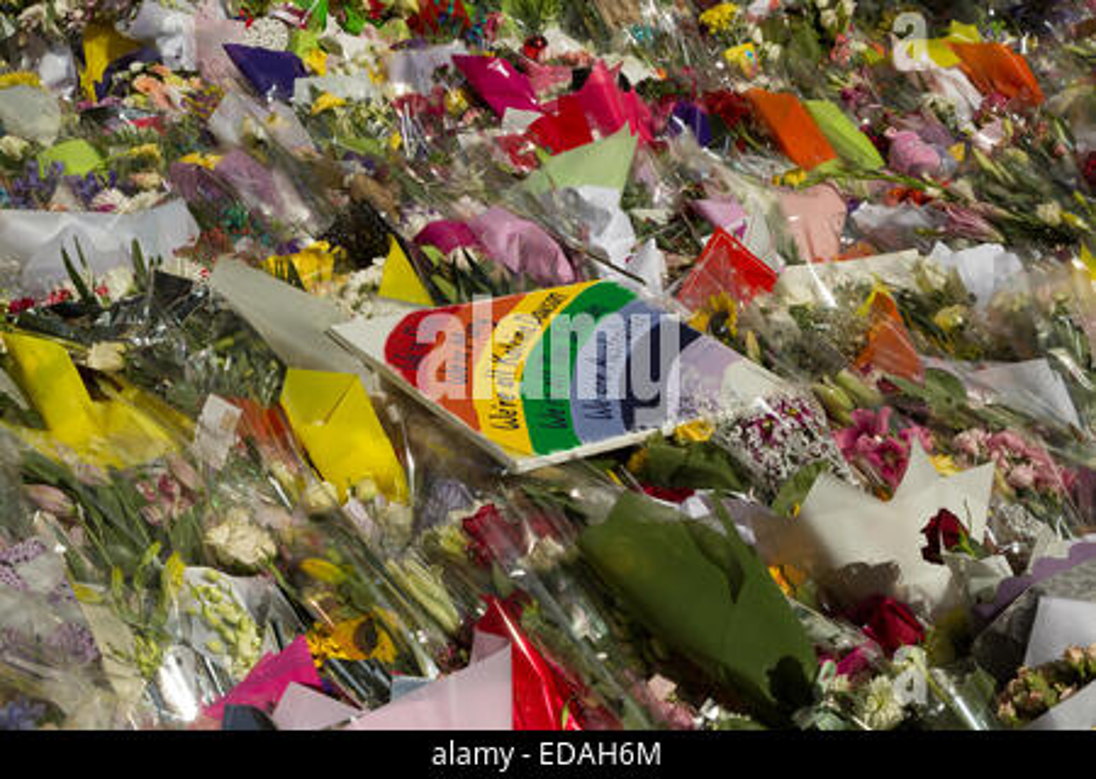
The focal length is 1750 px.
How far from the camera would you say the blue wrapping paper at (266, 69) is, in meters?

4.344 meters

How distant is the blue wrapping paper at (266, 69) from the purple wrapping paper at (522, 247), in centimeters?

129.5 centimeters

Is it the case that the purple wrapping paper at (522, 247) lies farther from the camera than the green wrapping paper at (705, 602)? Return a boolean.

true

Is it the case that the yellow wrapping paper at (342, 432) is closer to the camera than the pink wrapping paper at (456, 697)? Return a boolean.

false

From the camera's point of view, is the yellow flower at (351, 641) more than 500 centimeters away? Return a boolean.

false

